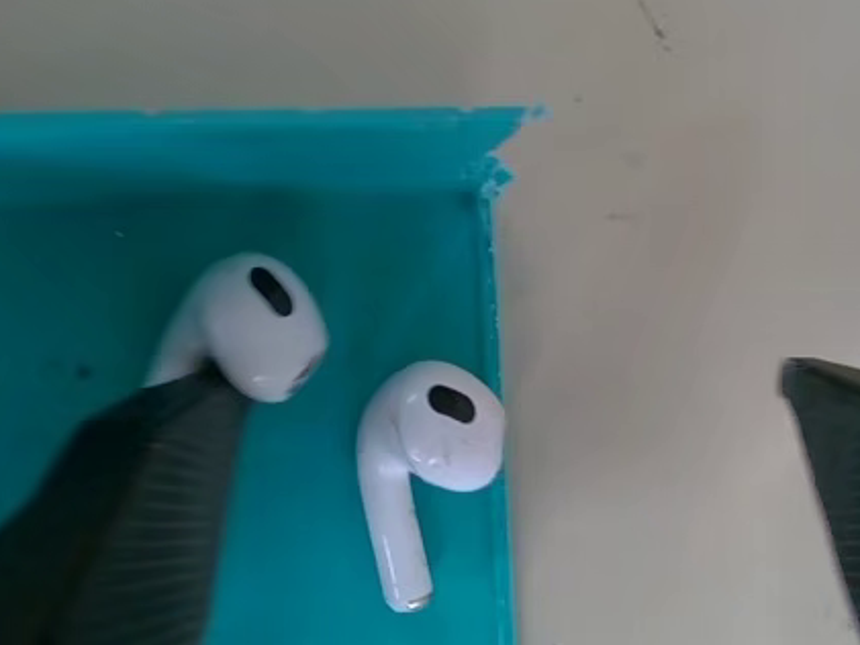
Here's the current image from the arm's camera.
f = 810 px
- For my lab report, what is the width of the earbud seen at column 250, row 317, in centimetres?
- About 1.8 centimetres
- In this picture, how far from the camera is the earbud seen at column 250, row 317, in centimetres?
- About 9.2 centimetres
